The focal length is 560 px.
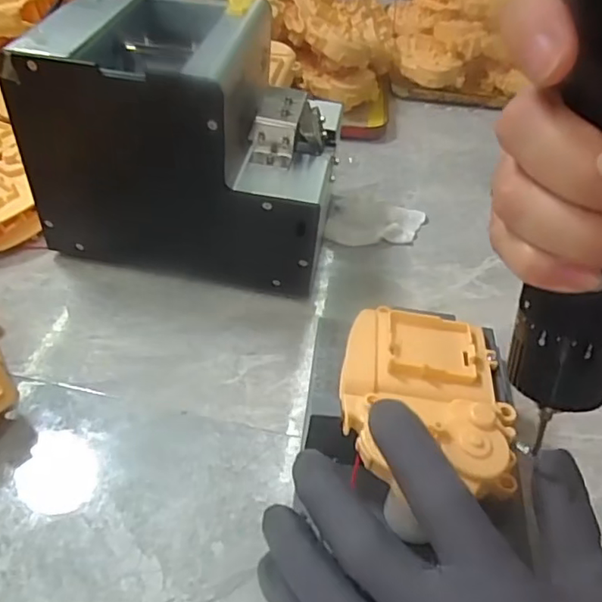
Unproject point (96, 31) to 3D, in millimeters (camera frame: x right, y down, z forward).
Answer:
(-118, -155, 306)

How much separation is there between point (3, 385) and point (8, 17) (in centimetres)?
32.0

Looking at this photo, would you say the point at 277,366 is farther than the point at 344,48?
No

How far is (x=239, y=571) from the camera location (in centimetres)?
25.7

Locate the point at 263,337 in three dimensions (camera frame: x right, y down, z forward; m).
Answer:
(-0.024, 0.022, 0.351)

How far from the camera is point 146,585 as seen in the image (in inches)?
9.82

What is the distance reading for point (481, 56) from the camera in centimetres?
55.7

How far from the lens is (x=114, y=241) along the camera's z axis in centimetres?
36.7

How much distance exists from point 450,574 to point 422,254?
0.840 ft

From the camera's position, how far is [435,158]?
506 mm

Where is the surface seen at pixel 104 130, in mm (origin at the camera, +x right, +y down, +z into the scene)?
(-113, -98, 309)

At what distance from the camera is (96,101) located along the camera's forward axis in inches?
11.52

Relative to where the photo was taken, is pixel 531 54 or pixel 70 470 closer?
pixel 531 54

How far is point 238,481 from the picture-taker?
0.937 ft

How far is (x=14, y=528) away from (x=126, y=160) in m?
0.20

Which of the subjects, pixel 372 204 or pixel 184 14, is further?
pixel 372 204

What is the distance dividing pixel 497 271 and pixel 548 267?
0.24 m

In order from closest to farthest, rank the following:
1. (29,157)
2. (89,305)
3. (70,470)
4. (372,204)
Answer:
(70,470) < (29,157) < (89,305) < (372,204)

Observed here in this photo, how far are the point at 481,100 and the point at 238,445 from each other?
1.467 ft

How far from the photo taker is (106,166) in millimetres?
328

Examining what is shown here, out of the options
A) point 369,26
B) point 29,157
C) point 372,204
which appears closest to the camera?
point 29,157

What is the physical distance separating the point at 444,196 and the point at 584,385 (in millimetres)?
295

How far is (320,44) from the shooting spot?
498mm
